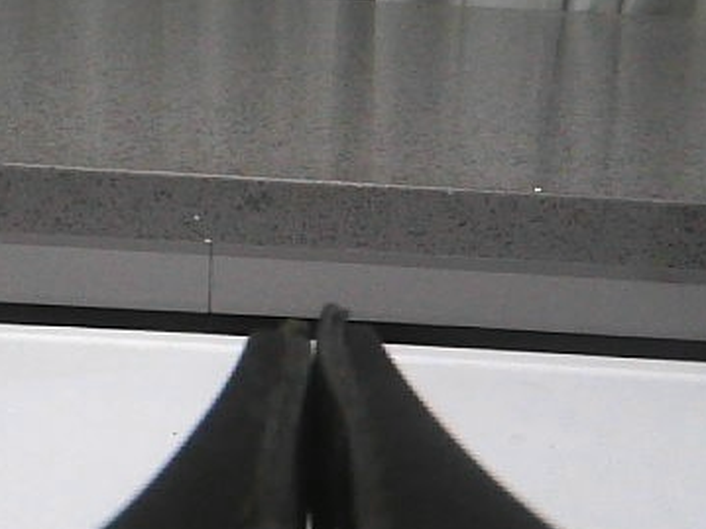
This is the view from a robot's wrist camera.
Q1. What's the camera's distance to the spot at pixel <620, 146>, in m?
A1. It's about 0.602 m away.

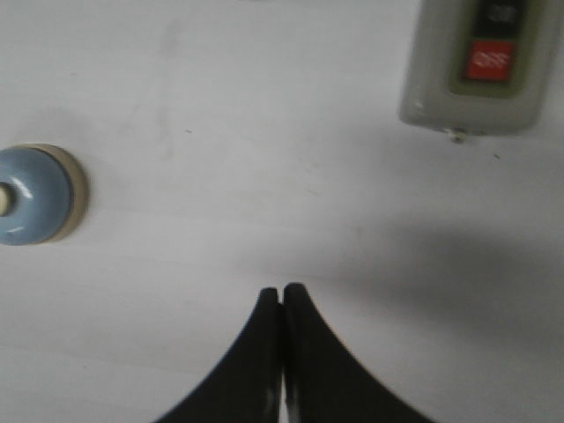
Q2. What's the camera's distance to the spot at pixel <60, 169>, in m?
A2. It's about 0.263 m away.

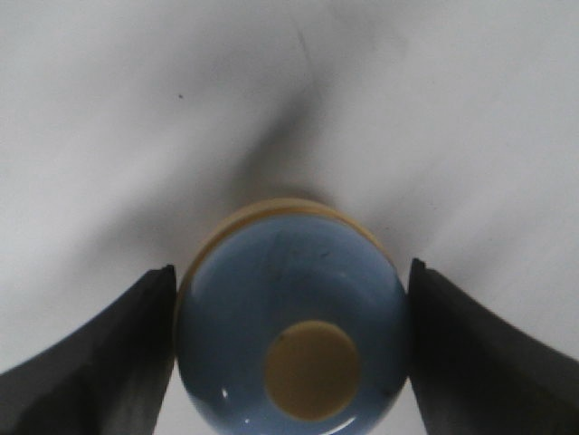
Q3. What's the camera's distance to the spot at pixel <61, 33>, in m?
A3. It's about 0.137 m away.

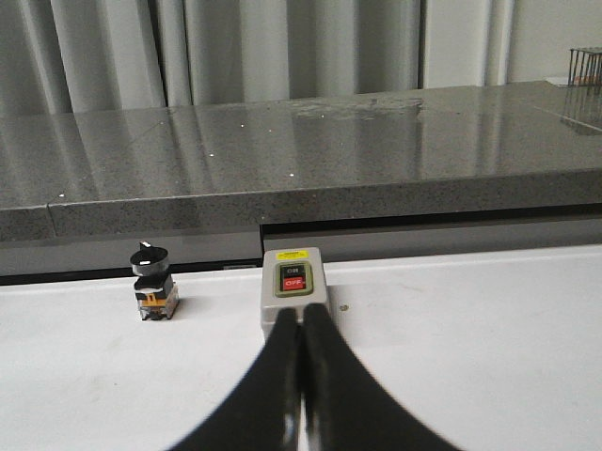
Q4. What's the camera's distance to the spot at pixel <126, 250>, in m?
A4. It's about 0.537 m away.

